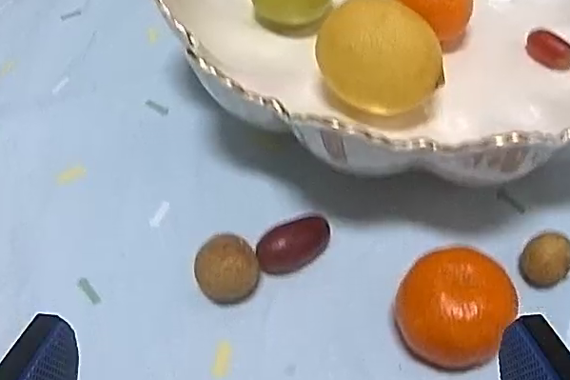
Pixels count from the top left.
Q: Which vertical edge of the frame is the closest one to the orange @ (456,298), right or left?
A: right
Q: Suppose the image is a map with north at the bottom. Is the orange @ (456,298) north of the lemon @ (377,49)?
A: yes
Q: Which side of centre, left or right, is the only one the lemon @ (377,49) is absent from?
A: left
